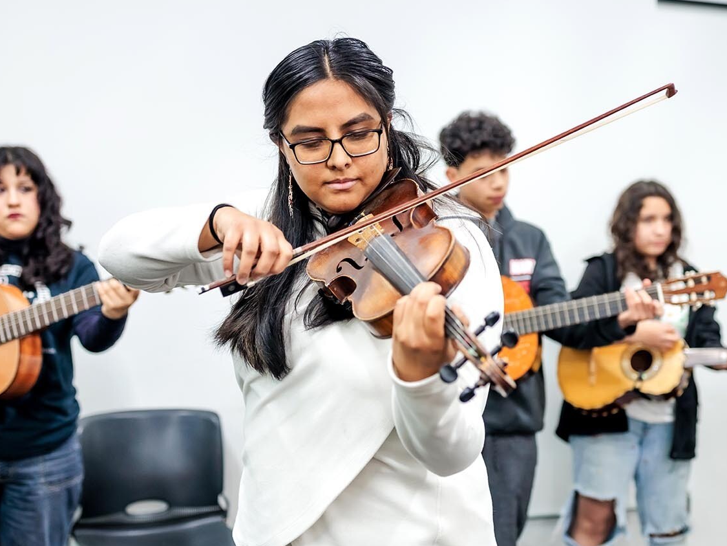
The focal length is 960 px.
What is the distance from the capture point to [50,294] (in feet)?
8.76

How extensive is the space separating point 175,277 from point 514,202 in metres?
2.11

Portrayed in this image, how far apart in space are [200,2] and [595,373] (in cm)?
176

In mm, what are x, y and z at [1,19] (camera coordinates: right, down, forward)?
(-1117, -785, 3048)

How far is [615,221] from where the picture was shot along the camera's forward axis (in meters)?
3.13

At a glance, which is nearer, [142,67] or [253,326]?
[253,326]

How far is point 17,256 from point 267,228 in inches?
65.9

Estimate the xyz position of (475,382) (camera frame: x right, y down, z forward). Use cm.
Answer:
(14, 14, 118)

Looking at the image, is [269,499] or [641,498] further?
[641,498]

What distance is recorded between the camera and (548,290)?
298 centimetres

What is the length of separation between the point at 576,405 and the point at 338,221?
1867mm

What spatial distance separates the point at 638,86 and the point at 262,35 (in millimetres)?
1386

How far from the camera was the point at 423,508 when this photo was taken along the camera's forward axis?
4.12ft

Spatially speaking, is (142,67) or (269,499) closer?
(269,499)

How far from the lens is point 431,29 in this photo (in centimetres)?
333

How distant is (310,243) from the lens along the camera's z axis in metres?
1.36

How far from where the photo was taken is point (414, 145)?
150 cm

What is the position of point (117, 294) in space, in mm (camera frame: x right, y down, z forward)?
(-634, 56, 2526)

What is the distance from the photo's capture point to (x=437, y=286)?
3.72ft

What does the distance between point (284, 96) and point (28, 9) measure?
6.67 ft

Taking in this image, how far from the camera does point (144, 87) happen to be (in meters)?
3.15
